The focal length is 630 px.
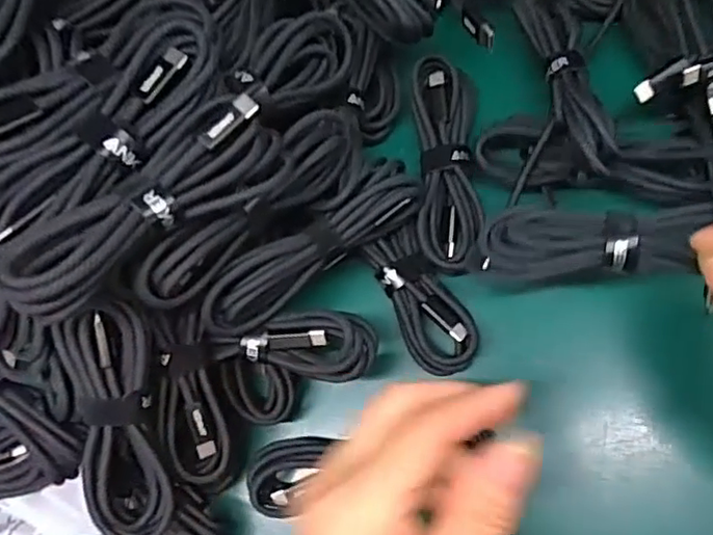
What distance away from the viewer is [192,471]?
0.285 meters

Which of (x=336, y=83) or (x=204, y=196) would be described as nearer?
(x=204, y=196)

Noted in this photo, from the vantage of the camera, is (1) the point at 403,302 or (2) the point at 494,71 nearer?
(1) the point at 403,302

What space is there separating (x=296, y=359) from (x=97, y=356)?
7.9 cm

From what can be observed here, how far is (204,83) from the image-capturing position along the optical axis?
0.859ft

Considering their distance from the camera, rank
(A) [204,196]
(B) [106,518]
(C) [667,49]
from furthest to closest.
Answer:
(C) [667,49] > (B) [106,518] > (A) [204,196]

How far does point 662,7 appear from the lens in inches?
11.55

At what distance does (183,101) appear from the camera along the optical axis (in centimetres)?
25.7

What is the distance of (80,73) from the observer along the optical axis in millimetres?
267

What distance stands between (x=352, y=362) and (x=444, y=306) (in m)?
0.057

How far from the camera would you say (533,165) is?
0.296 m

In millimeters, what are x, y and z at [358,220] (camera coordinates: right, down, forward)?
(2, -20, 290)

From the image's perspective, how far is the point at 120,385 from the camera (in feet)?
0.874

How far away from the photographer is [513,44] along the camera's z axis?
0.342 meters

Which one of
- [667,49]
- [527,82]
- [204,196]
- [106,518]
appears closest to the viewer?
[204,196]

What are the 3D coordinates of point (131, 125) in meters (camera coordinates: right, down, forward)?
(-0.082, -0.052, 0.252)

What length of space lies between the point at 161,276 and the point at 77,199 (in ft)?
0.128

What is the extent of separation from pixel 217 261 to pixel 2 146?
0.084 metres

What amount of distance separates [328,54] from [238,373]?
157mm

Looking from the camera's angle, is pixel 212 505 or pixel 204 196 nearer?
pixel 204 196

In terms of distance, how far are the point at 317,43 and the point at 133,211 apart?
12.8 centimetres

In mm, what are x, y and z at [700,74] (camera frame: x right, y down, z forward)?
(149, -83, 264)

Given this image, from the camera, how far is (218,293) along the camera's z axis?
26.8 cm
